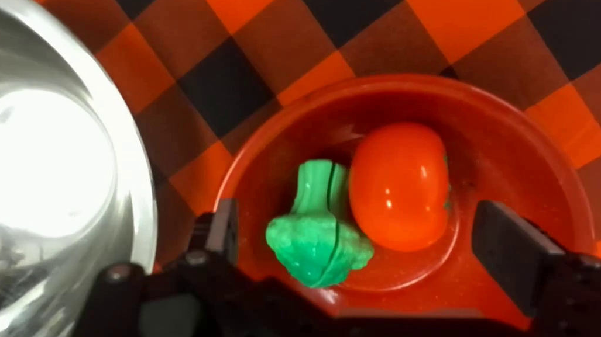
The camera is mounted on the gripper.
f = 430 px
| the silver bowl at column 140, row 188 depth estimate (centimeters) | 17 |
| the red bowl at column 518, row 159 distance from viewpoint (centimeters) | 19 |
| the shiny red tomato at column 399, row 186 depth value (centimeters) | 19 |
